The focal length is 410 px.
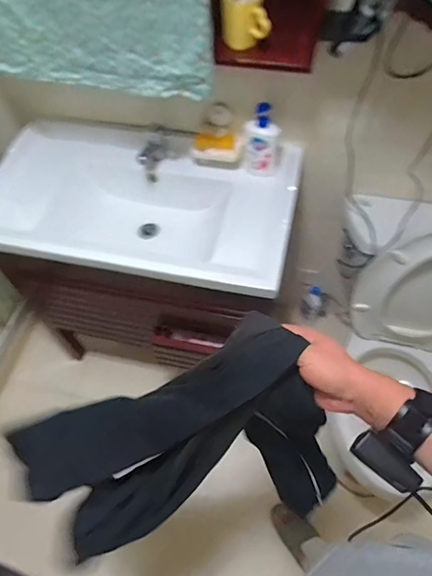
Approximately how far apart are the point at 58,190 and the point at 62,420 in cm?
71.7

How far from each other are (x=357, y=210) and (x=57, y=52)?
2.782 feet

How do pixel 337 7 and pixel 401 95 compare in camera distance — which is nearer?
pixel 337 7

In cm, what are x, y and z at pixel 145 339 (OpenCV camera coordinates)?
(-23.0, 16.6, 131.4)

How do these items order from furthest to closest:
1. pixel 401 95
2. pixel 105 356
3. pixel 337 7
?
1. pixel 105 356
2. pixel 401 95
3. pixel 337 7

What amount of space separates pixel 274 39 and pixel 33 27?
526 millimetres

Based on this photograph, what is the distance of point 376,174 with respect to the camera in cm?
112.6

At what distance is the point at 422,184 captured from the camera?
1.096 m

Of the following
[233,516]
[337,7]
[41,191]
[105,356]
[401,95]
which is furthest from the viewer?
[105,356]

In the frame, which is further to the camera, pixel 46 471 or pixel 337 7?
pixel 337 7

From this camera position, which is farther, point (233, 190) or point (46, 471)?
point (233, 190)

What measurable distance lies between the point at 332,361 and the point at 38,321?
1511mm

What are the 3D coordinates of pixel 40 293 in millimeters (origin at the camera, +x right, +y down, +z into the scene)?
(-534, 18, 1234)

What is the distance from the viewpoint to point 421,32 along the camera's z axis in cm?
79.7

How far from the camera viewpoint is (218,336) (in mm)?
1237

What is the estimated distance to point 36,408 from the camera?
167.6cm

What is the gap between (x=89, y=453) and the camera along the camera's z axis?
66.2cm

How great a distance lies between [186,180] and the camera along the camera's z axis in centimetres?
118.1

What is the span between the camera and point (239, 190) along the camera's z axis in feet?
3.804

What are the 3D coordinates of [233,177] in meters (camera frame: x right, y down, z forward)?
(0.050, -0.313, 1.148)

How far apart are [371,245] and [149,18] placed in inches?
30.09

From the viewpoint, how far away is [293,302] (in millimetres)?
1644

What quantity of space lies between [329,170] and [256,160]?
242 mm
